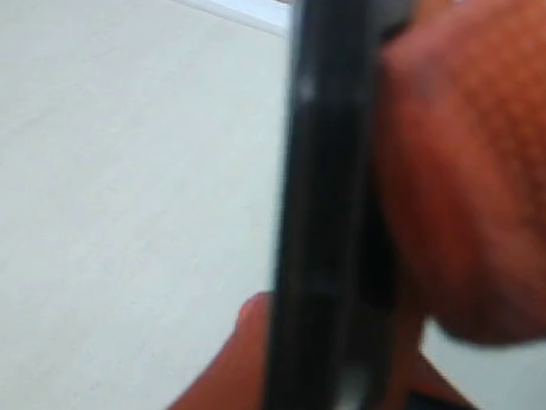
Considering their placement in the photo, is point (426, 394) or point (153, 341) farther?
point (153, 341)

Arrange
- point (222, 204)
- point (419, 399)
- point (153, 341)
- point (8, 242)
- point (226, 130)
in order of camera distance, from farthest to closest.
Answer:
1. point (226, 130)
2. point (222, 204)
3. point (8, 242)
4. point (153, 341)
5. point (419, 399)

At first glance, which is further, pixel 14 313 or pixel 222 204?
pixel 222 204

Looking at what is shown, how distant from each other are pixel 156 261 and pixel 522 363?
288 mm

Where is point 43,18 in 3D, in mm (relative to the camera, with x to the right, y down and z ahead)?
(-270, -220, 706)

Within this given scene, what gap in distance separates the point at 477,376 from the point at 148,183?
312mm

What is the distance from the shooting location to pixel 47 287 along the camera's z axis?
0.432 meters

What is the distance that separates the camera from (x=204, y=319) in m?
0.428

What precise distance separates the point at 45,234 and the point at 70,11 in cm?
37.5

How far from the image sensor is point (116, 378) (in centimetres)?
38.8

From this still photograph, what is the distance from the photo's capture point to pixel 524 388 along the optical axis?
1.376 feet

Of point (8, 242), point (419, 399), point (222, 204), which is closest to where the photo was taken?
point (419, 399)

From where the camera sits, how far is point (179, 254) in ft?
1.537

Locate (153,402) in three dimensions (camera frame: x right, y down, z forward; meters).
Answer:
(-0.074, 0.123, 0.379)

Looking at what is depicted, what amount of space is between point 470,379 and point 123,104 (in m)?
0.415

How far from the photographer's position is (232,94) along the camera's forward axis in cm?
64.4

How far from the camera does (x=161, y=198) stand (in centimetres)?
51.2

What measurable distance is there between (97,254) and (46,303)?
0.176 feet

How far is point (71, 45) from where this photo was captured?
2.200 ft

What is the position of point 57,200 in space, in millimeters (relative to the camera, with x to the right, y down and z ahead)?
(-176, -4, 495)

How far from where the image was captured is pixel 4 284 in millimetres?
429

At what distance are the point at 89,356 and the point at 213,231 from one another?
0.140m

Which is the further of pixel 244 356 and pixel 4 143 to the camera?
pixel 4 143
